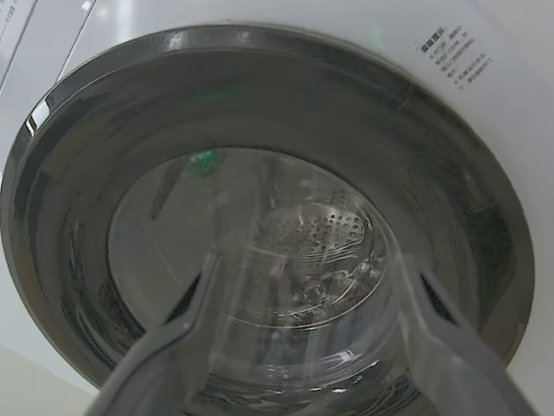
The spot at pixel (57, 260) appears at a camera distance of 41.9 centimeters.
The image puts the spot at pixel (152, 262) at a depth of 46.4 centimeters.
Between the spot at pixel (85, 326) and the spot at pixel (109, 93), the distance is 25.8 centimeters.
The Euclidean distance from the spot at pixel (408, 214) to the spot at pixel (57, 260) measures 32.6 centimeters.
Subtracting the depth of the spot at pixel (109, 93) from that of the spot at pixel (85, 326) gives 13.4 centimeters.
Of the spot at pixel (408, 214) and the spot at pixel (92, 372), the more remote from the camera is the spot at pixel (92, 372).
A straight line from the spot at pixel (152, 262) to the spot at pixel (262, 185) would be 15.1 centimeters long.
